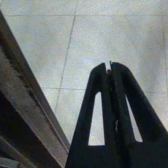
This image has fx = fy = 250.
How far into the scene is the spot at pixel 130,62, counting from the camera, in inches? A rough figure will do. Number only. 63
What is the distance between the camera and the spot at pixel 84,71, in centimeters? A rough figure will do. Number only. 163
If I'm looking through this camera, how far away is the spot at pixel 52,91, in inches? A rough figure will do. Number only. 63
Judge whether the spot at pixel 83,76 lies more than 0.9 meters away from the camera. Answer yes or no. yes
